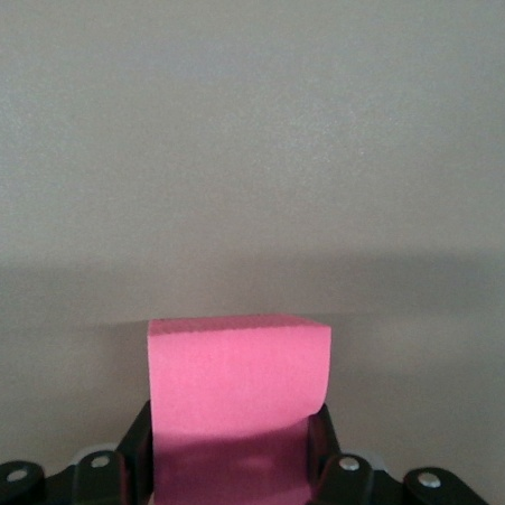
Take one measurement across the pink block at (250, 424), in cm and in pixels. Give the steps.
Actual size ~ 4.9 cm
Opposite edges: (154, 428), (306, 423)
Size in pixels = sqrt((306 - 154)**2 + (428 - 423)**2) = 152 px
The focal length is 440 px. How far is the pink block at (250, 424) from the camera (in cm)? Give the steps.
Depth = focal length * actual size / size in pixels = 440 * 4.9 / 152 = 14.2 cm
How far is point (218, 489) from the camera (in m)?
0.14
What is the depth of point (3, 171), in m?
0.17
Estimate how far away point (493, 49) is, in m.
0.20
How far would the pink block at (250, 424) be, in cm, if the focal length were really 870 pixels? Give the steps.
Depth = focal length * actual size / size in pixels = 870 * 4.9 / 152 = 28.0 cm
